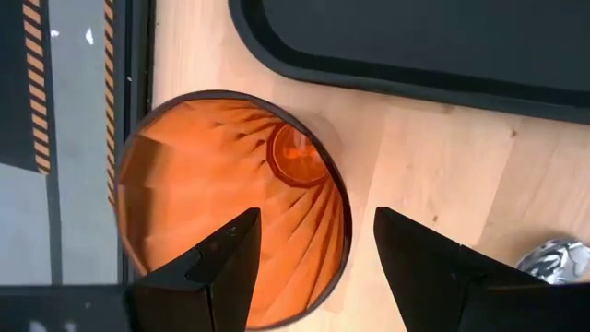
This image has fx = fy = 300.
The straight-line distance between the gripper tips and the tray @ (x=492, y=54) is 19.3 cm.
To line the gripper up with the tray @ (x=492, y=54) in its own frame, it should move 12.9 cm right and 6.0 cm up.
